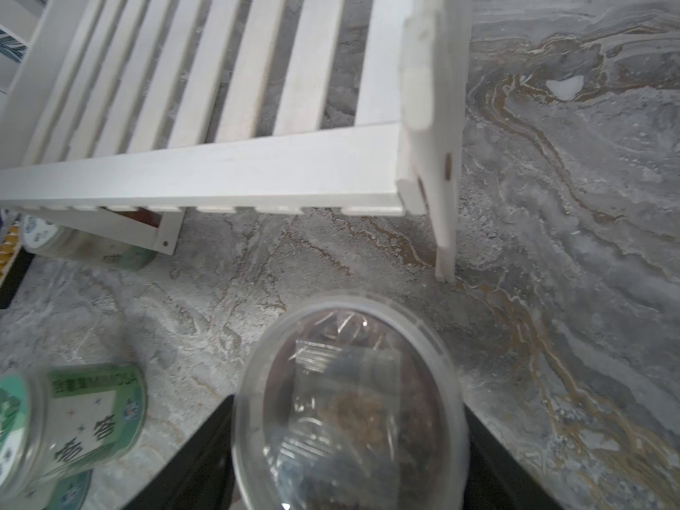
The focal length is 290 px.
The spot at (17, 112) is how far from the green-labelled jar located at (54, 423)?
21 centimetres
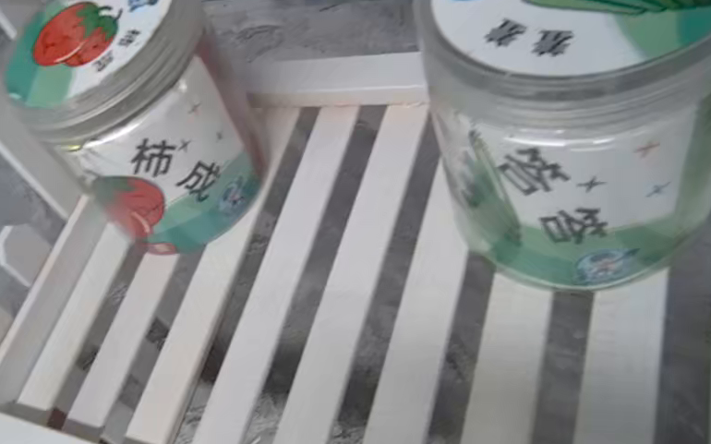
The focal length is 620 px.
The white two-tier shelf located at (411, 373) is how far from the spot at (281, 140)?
13 centimetres
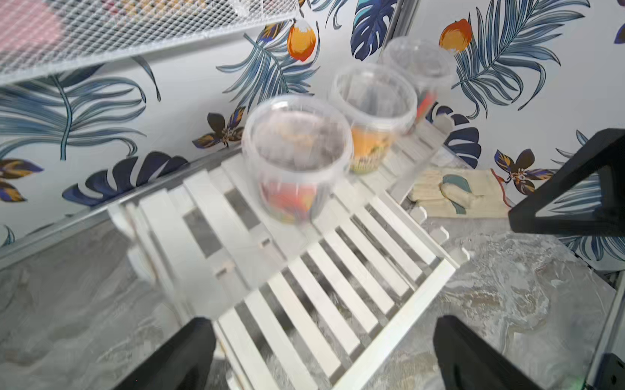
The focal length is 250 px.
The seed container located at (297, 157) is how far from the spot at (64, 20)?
22 centimetres
